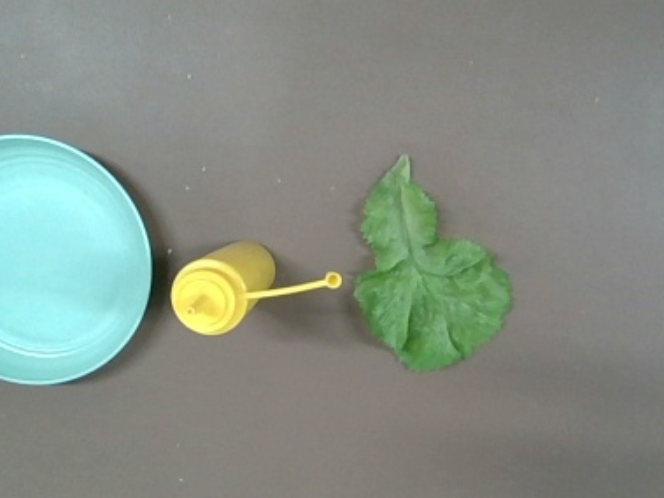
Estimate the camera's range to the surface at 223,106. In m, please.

About 0.542 m.

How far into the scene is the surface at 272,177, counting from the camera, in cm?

About 54.6 cm.

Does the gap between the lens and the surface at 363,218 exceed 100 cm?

No.

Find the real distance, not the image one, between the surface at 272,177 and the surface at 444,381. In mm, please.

About 218 mm.

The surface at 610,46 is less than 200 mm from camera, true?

No.

